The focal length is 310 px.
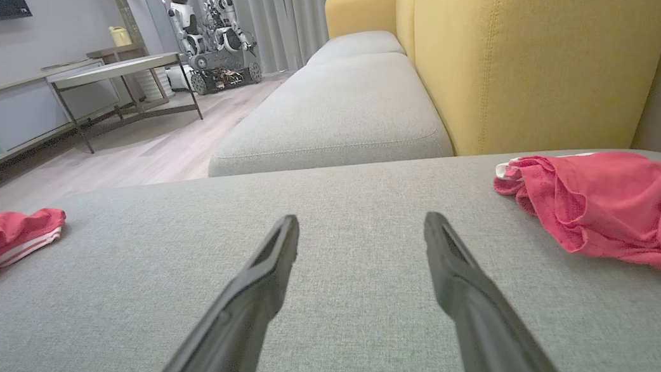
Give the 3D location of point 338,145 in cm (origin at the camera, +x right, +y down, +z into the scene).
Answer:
(1.8, -8.6, 67.4)

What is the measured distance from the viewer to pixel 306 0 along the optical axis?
11.467 feet

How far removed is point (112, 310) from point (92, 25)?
3692 mm

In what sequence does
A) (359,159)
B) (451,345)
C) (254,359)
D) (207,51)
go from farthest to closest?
(207,51)
(359,159)
(451,345)
(254,359)

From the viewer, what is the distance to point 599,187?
24.2cm

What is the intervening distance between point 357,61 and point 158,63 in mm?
1463

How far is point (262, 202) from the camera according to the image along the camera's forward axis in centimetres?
41.8

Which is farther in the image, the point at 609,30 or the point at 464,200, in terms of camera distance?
the point at 609,30

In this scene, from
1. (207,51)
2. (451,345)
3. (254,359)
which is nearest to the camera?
(254,359)

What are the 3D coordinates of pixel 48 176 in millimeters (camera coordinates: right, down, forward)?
(-1645, -56, 1910)

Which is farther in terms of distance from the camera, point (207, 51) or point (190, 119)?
point (207, 51)

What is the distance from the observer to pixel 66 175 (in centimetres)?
186.7

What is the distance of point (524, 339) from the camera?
6.1cm

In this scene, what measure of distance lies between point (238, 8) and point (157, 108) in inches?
58.02

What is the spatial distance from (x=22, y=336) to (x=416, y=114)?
720 mm

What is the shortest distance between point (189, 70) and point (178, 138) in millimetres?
1731

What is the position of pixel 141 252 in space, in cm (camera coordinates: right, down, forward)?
(-21.3, 7.6, 36.5)

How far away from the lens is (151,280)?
0.32 m

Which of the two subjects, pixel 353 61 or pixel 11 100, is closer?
pixel 353 61

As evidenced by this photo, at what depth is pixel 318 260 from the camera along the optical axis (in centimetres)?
29.7

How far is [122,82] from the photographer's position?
9.189ft

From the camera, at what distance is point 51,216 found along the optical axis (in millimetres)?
446

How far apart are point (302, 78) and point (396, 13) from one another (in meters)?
1.80
